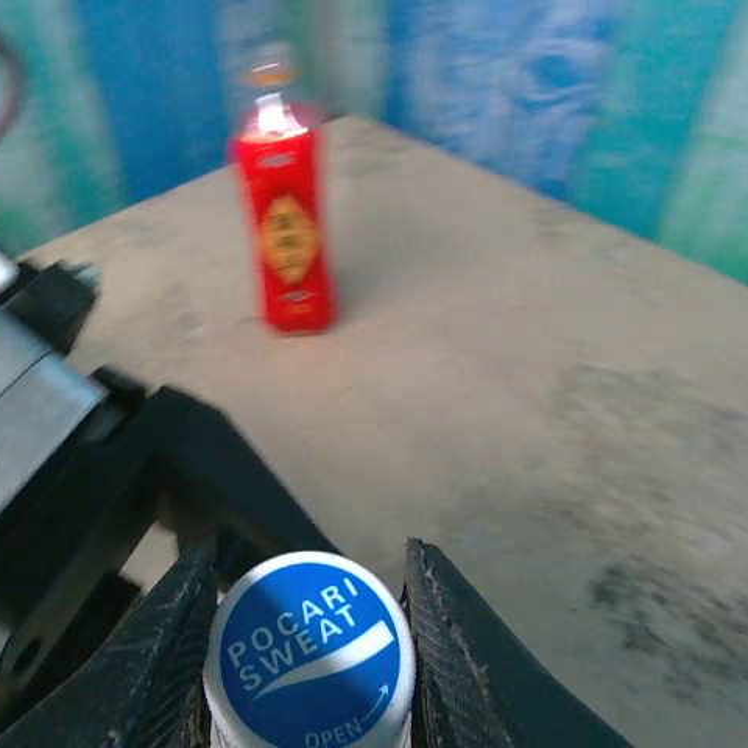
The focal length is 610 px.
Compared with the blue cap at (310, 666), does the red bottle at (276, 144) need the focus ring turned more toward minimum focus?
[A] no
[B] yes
[A]
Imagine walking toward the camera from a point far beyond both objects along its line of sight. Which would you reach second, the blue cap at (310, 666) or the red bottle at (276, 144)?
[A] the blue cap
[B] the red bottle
[A]
